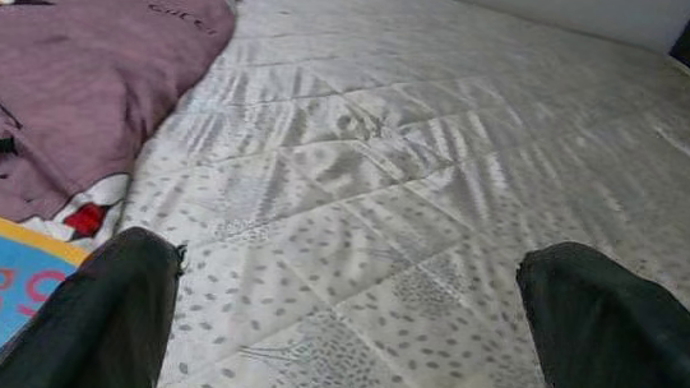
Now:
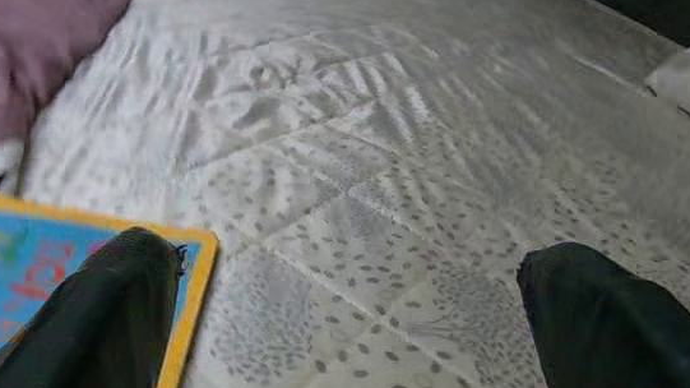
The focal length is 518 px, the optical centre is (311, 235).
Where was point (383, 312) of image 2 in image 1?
out of view
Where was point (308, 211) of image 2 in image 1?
[379, 280]
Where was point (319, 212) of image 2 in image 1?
[389, 283]
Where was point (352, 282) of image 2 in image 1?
[413, 364]
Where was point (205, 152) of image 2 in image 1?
[289, 203]
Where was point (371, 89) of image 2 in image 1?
[453, 153]
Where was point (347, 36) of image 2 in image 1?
[434, 90]
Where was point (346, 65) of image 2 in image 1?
[430, 124]
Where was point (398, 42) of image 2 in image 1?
[484, 102]
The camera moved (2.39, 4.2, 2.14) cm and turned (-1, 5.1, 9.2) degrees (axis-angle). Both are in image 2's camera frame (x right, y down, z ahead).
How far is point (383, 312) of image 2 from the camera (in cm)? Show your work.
Same point in image 1: out of view, so can't triangulate
Depth ≈ 32.9 cm
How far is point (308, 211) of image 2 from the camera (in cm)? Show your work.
Same point in image 1: (379, 280)
Lens distortion: small
With the camera's turn undone = (379, 280) rotated by (1, -5.1, -9.2) degrees = (338, 263)
Shift in y = 263 − 211 = 52 px
Pixels from centre = 263 − 235 = 28 px
Depth = (focal length × move down − pixels from centre × move ahead) / shift = (518 × 4.2 − 28 × 2.14) / 52 = (2175.6 − 59.92) / 52 = 2115.68 / 52 = 40.7 cm
